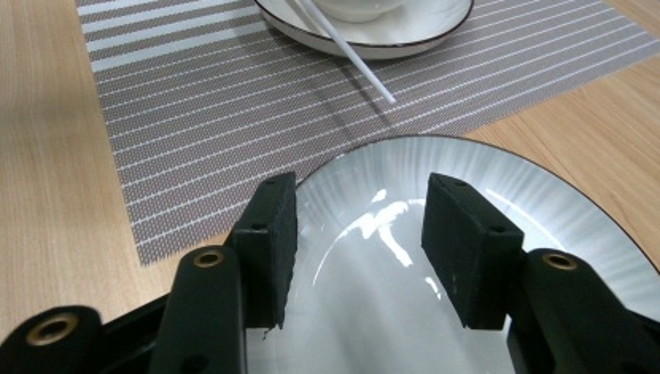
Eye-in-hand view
So which is further, the point at <240, 97> or the point at <477, 225>?
the point at <240, 97>
How far does the point at <124, 252> lie from the point of view of this shot? A rough figure will do. Spell it out.
seventeen centimetres
How far is the point at <328, 327> away from the point at <240, 97>? A rough figure will do. Spell it out.
sixteen centimetres
Please give distance of the point at <124, 252> from the point at <78, 177>. A rough figure will do. Spell it out.
six centimetres
Let me know the depth of the point at <78, 177>. A rough figure will do. Spell it out.
nineteen centimetres
I want to know how far the point at <430, 354> is from the camera. A rough figure will do. Spell it out.
fifteen centimetres
nearer the camera? the point at <62, 81> or the point at <328, 327>
the point at <328, 327>
what is distance between the point at <430, 354> and the point at <477, 225>
A rough figure will do. Spell it out.
eleven centimetres
